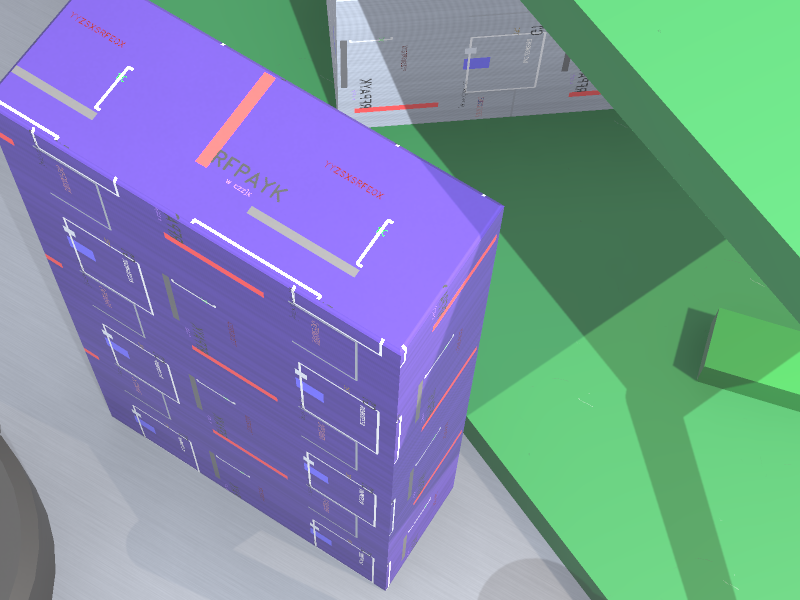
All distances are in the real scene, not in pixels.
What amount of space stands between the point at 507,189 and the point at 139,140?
209mm

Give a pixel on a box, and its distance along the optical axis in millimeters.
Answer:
[254, 273], 319 millimeters

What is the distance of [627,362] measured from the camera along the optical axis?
19.52 inches

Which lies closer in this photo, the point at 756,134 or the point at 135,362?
the point at 756,134

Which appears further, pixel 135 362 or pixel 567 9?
pixel 135 362

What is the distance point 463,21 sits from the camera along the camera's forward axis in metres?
0.472

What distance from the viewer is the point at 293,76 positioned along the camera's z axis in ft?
1.740

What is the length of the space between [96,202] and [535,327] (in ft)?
0.628

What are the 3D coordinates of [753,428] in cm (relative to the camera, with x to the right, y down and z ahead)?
(10.2, 3.7, 48.9)

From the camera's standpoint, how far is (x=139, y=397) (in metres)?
0.460

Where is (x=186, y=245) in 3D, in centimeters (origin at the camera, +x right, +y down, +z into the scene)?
(-4.1, -1.1, 32.9)

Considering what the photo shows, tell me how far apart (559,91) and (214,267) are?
0.211m

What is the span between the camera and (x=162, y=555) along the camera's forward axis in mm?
486

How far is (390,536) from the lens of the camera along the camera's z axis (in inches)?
16.91

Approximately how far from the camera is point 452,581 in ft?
1.592

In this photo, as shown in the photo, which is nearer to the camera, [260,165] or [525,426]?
[260,165]

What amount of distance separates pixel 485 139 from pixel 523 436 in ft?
0.318

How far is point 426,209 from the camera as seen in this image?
32.1 cm
